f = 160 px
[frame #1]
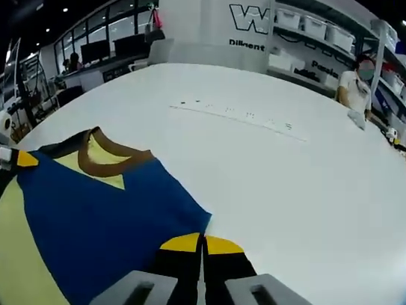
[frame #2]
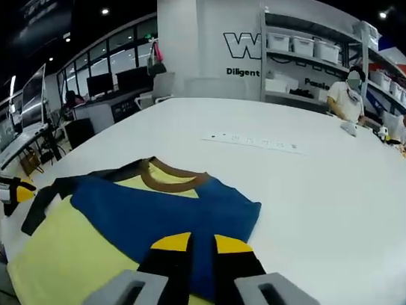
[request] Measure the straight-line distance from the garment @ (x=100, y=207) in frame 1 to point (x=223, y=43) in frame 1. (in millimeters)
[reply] 2536 millimetres
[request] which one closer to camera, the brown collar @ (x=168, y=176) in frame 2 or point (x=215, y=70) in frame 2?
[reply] the brown collar @ (x=168, y=176) in frame 2
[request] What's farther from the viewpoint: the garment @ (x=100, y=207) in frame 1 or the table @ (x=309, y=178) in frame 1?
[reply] the table
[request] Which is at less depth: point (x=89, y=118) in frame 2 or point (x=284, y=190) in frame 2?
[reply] point (x=284, y=190) in frame 2
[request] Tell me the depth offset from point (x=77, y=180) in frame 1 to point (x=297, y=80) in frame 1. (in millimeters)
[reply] 1523 millimetres
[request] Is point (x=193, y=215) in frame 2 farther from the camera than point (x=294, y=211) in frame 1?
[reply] yep
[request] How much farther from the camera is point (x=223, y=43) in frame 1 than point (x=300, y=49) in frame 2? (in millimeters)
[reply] 611 millimetres
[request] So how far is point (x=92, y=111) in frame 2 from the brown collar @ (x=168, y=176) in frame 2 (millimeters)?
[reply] 2239 millimetres
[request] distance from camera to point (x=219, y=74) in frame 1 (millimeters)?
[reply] 611 millimetres
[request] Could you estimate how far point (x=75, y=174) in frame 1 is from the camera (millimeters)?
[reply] 162 millimetres
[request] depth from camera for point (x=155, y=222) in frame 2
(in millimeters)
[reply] 196 millimetres
